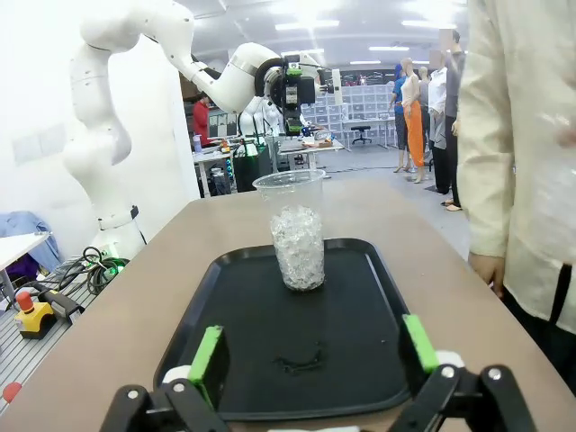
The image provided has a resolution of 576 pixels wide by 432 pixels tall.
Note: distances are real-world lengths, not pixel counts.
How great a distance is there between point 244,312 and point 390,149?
5556 millimetres

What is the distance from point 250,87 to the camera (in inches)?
27.69

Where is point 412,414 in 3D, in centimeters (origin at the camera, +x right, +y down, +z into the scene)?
(3.4, 4.9, 7.1)

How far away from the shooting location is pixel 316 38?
4.810 m

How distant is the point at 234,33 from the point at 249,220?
4.736m

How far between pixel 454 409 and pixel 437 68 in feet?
12.794

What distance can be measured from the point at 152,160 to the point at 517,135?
1.870m

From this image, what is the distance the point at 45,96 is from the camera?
167.2cm

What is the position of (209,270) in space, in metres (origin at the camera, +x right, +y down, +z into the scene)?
(-0.109, 0.066, 0.482)

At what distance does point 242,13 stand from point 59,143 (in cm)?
304.3

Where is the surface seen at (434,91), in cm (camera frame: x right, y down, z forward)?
(169.5, -150.4, 317.5)

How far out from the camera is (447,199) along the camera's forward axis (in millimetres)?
3237

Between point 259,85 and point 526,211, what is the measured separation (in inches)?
22.95

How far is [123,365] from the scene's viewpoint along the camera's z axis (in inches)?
12.24

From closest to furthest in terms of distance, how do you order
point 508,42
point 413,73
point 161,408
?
point 161,408
point 508,42
point 413,73

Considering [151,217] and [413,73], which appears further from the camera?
[413,73]

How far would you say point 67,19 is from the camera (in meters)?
1.476

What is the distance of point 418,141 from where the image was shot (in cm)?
391.4

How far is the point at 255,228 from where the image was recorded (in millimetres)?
658

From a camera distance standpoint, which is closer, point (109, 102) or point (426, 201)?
point (109, 102)

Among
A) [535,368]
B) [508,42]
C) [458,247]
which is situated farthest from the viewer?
[458,247]

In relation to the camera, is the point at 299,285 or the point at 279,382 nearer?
the point at 279,382

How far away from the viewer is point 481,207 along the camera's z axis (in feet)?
1.231
